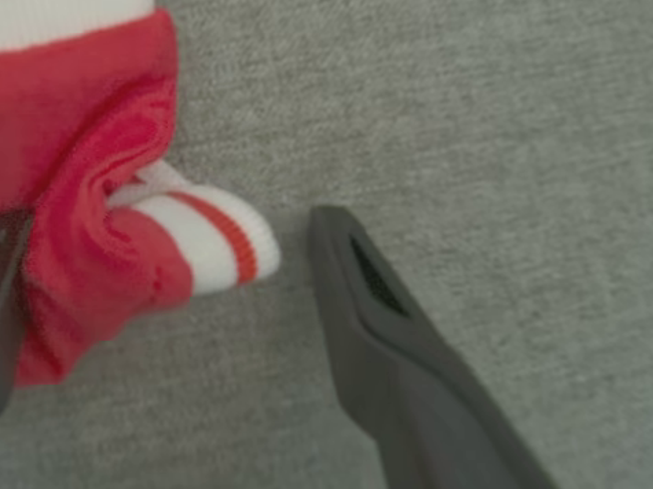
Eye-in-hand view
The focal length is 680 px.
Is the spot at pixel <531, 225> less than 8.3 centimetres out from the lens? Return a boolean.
false

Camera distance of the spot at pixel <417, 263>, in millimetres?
approx. 108 millimetres

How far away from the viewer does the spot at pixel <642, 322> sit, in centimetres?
approx. 12.0 centimetres

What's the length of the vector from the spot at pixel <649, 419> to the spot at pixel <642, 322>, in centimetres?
approx. 1.5 centimetres

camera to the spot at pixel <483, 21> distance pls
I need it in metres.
approx. 0.113 metres

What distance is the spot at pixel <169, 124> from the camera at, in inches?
approx. 3.4 inches

